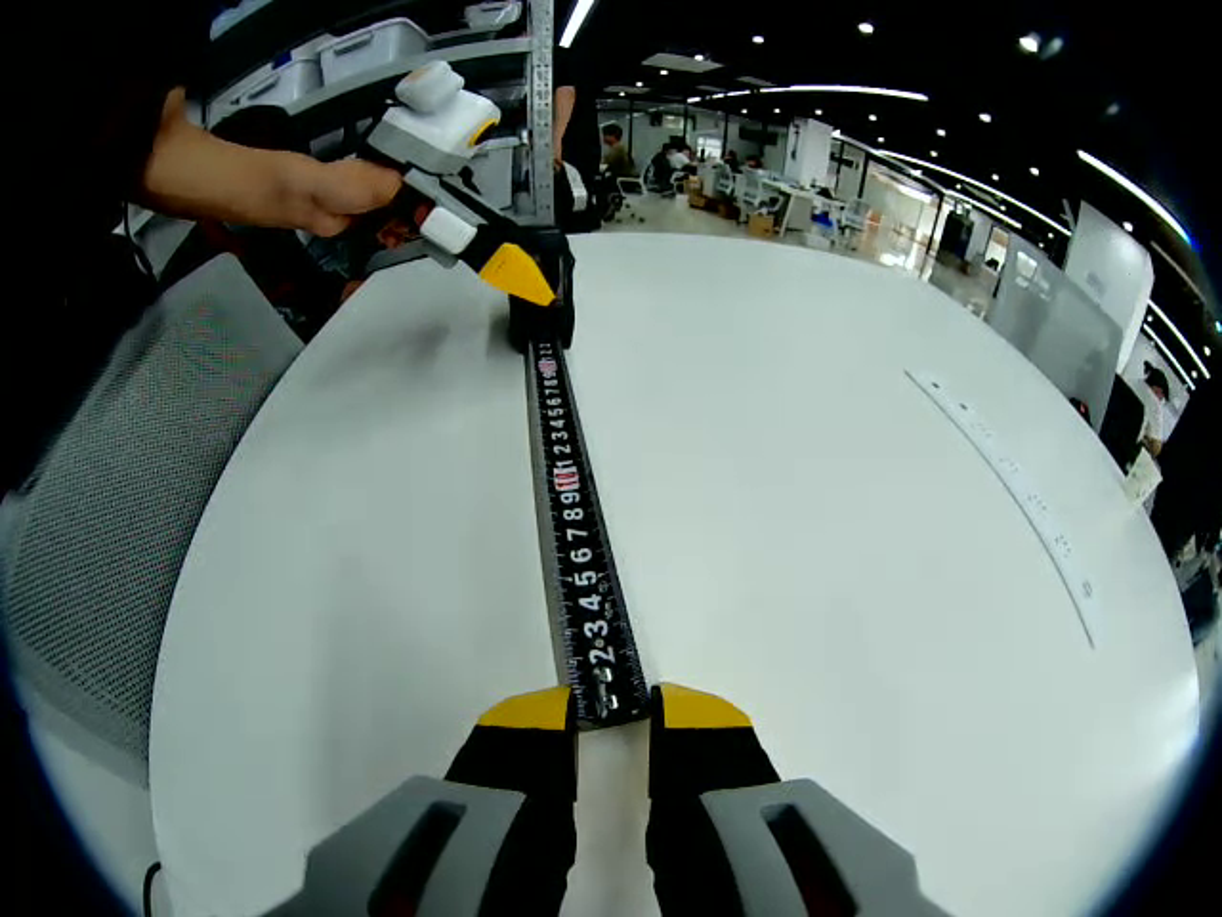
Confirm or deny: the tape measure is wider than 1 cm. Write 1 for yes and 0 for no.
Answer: 1
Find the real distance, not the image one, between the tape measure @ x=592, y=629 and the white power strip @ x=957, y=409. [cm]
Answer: 36.1
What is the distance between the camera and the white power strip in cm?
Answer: 26.1
